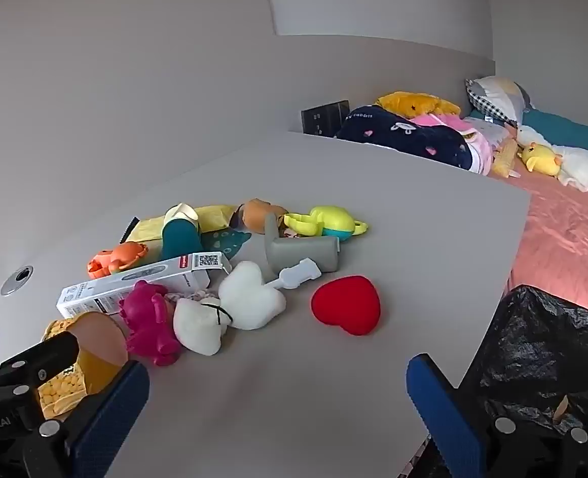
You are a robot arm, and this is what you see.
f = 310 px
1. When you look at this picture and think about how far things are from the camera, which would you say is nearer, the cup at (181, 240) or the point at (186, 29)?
cup at (181, 240)
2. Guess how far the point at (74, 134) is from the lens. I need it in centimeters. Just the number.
35.1
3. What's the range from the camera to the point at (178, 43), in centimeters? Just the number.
41.2
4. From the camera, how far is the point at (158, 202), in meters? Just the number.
0.426
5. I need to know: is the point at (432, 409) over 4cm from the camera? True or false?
true
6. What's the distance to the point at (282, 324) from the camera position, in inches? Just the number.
8.5
